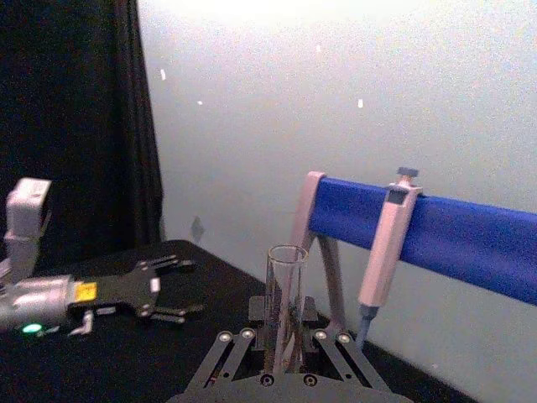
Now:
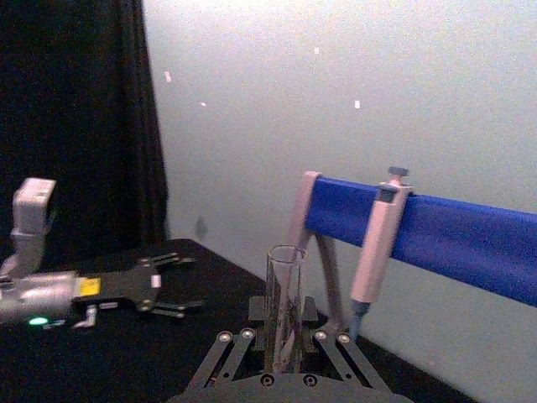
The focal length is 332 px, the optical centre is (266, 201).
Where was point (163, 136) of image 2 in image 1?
[158, 135]
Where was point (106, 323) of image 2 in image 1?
[104, 330]
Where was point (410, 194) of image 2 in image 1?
[419, 195]
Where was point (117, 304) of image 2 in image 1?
[114, 309]
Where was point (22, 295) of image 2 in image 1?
[15, 302]
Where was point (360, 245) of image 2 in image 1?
[367, 247]
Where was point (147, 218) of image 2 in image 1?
[142, 219]
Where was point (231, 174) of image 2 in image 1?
[229, 174]
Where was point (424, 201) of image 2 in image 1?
[435, 202]
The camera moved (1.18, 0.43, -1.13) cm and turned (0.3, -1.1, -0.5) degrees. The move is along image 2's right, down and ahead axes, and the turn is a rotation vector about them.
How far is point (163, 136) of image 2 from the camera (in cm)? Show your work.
In image 1: (158, 135)
Lens distortion: small
Corrected for the turn = (158, 135) rotated by (-0.3, 1.1, 0.5) degrees = (166, 136)
Shift in x = 166 - 163 = 3 px, too small to triangulate
Depth by eye ≈ 98.4 cm
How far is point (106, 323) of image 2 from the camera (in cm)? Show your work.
In image 1: (104, 330)
Lens distortion: small
Corrected for the turn = (104, 330) rotated by (-0.3, 1.1, 0.5) degrees = (110, 329)
Shift in y = 329 - 323 = 6 px, too small to triangulate
Depth by eye ≈ 55.7 cm
